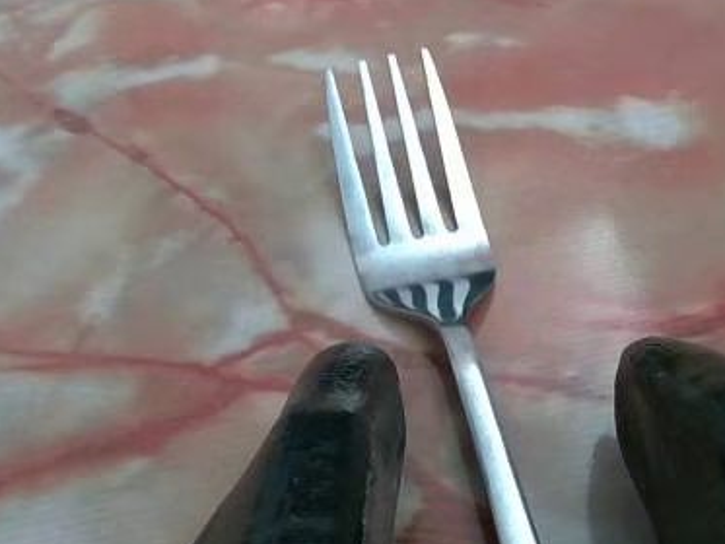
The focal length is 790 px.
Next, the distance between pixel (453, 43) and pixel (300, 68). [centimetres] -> 3.5
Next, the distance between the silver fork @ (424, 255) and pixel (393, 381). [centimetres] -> 3.4
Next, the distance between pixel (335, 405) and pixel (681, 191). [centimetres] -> 8.7
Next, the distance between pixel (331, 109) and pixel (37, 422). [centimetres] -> 8.3
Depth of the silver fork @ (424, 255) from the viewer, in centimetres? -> 13.4
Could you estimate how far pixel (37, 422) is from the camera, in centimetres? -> 12.4
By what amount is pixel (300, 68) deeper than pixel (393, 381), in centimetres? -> 7.4
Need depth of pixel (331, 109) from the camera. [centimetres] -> 16.6
